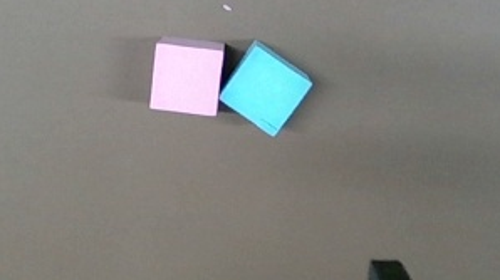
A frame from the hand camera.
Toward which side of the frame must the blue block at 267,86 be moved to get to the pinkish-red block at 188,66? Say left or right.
Left.
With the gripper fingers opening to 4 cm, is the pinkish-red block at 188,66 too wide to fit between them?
Yes.
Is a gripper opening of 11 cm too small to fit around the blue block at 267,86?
No.
